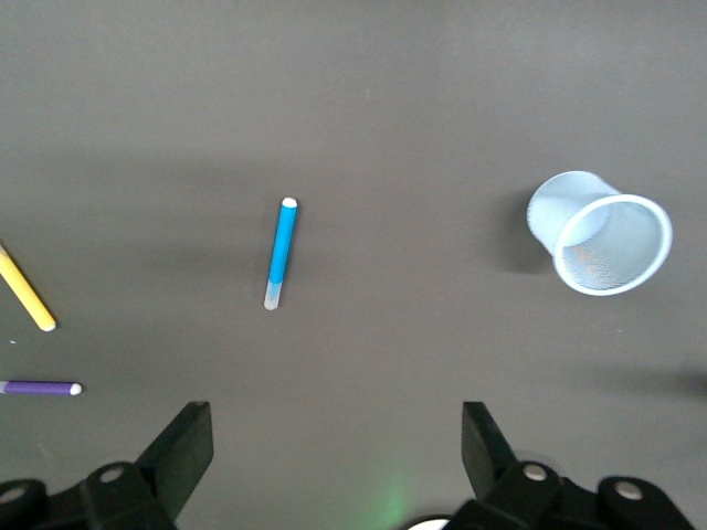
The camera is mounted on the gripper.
**Question:** Camera distance of pixel (x=393, y=191)?
A) 43cm
B) 29cm
**Answer:** A) 43cm

**Question:** From the camera, how far is pixel (x=322, y=147)?
A) 86cm
B) 21cm
C) 174cm
D) 42cm
**Answer:** D) 42cm

**Question:** Tell me: pixel (x=201, y=45) or pixel (x=383, y=368), which is nearer the camera?
A) pixel (x=201, y=45)
B) pixel (x=383, y=368)
**Answer:** A) pixel (x=201, y=45)

**Question:** I'd like the distance from the camera to pixel (x=642, y=341).
A) 50cm
B) 72cm
**Answer:** A) 50cm

**Question:** From this vantage point, how far off is pixel (x=651, y=262)?
A) 35cm
B) 65cm
**Answer:** A) 35cm

**Question:** How far away from the viewer does pixel (x=435, y=310) sit?
A) 49cm
B) 27cm
**Answer:** A) 49cm

**Question:** What distance separates pixel (x=393, y=191) from pixel (x=383, y=368)?
A) 37cm
B) 23cm
C) 14cm
**Answer:** B) 23cm

